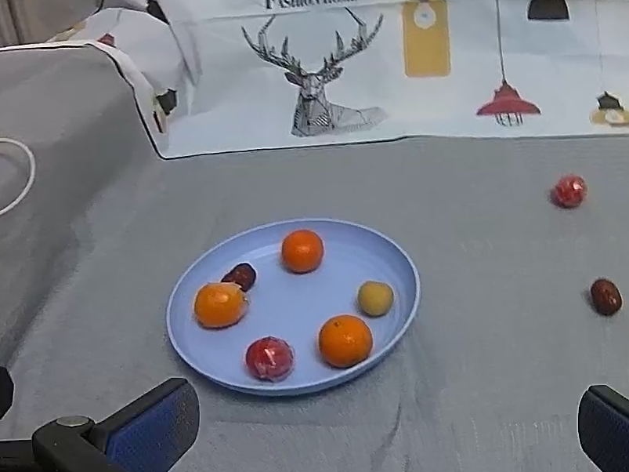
If the red fruit at pixel 270,358 were turned to face the green fruit at pixel 375,298, would it be facing to the left or right in the photo? Format: JSON
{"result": "right"}
Turn the picture a quarter turn counterclockwise: would the red fruit at pixel 270,358 be below or above the green fruit at pixel 375,298? Format: JSON
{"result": "below"}
